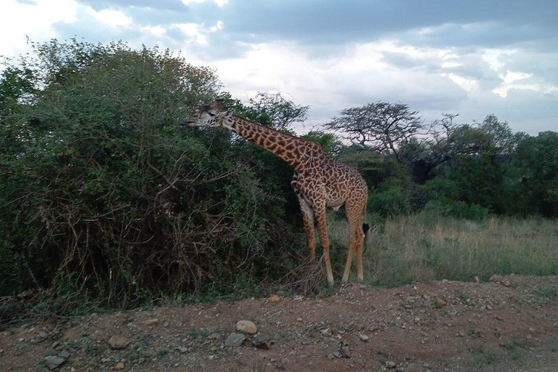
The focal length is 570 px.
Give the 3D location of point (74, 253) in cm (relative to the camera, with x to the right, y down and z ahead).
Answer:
(-244, 80, 682)

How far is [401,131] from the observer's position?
77.0ft

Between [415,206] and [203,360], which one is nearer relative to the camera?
[203,360]

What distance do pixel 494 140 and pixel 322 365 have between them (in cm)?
1863

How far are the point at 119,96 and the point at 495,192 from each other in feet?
45.5

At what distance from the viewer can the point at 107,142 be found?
22.5 feet

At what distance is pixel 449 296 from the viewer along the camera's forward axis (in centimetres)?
777

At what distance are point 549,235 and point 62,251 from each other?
11.9m

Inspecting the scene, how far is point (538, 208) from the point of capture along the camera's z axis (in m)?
18.4

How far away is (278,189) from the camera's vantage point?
9055mm

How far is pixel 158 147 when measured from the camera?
694 centimetres

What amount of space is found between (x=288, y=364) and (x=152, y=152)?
306 cm

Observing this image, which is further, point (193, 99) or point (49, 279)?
point (193, 99)

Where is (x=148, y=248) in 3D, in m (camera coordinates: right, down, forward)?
(-1.64, 0.79, 7.20)

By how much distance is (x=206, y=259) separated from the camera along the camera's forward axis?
24.3ft

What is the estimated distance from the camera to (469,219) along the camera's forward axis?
15914mm

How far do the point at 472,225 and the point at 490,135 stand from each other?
9280 mm

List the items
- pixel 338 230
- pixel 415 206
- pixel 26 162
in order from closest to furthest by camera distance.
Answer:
pixel 26 162
pixel 338 230
pixel 415 206

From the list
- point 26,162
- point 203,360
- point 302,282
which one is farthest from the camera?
point 302,282

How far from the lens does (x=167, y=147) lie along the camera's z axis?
22.8 ft

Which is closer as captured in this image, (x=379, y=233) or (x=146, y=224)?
(x=146, y=224)

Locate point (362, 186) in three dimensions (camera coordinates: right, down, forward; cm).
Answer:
(138, 1, 951)

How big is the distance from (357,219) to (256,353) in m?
4.07
